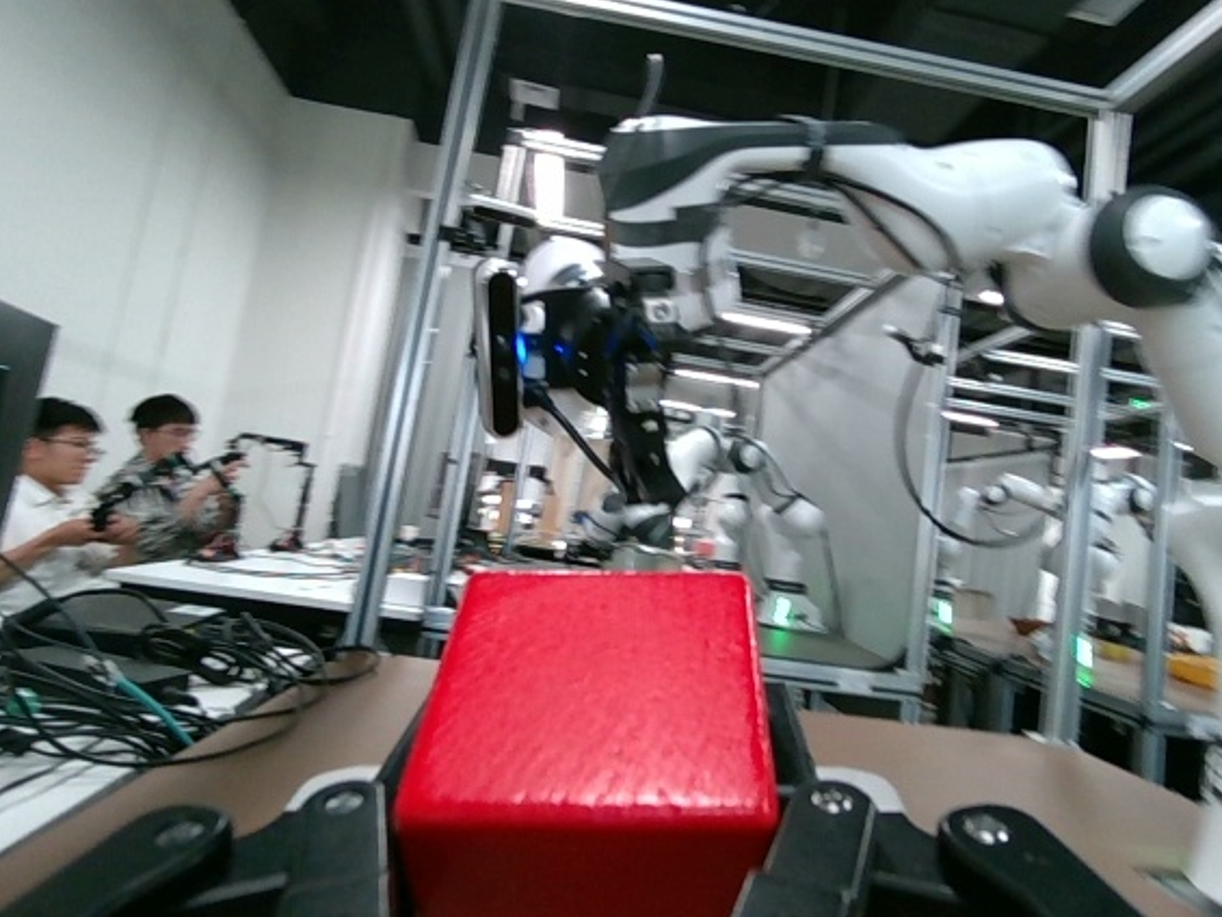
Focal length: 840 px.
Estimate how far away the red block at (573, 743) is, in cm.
12.4
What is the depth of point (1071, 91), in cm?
154.4
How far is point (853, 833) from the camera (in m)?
0.108
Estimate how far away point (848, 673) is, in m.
2.056
